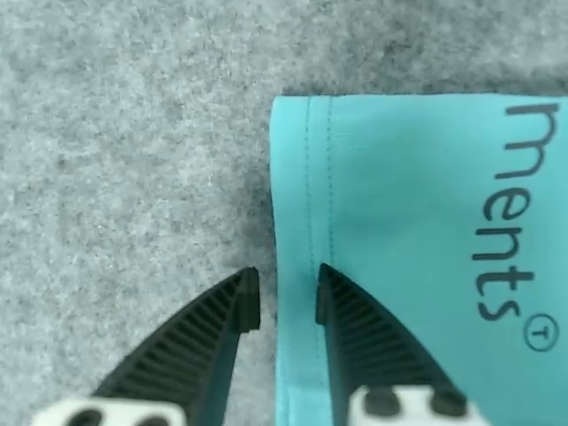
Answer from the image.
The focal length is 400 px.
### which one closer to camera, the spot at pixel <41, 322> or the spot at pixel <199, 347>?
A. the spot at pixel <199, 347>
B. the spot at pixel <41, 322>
A

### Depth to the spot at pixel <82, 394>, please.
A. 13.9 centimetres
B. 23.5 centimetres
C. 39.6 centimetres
A

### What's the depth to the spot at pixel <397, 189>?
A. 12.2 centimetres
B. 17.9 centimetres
A

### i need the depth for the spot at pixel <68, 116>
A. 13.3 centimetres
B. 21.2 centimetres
A

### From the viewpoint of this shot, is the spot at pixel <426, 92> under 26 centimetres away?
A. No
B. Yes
B

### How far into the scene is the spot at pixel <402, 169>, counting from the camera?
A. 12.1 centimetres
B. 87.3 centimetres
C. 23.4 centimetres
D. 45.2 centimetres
A

